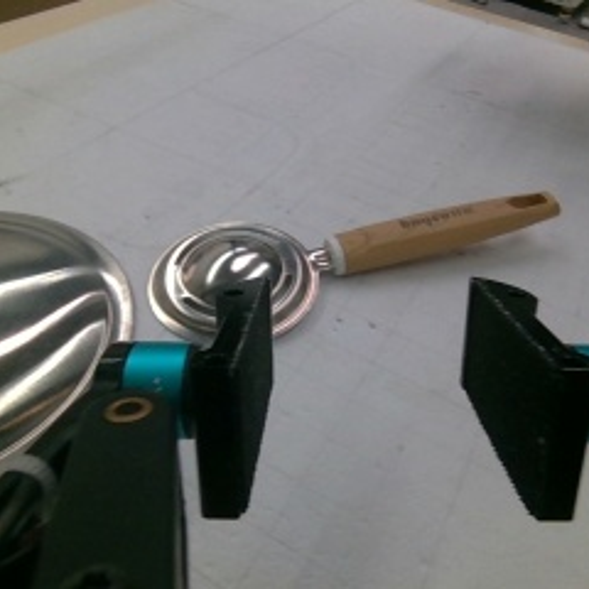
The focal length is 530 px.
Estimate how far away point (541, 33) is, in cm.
56.1
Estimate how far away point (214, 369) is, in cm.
7.8
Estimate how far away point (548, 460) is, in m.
0.077
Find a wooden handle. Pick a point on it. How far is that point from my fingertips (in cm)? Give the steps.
Where the fingertips would meet: pixel (364, 329), depth: about 11.4 cm
Wooden handle: pixel (393, 241), depth: about 24.6 cm
Forward = object depth - fingertip depth = 24.6 - 11.4 = 13.2 cm
Right of the fingertips: about 2.5 cm
Down from the fingertips: about -3.2 cm
Distance = sqrt(forward^2 + right^2 + down^2) = sqrt(13.2^2 + 2.5^2 + (-3.2)^2) = 13.8 cm
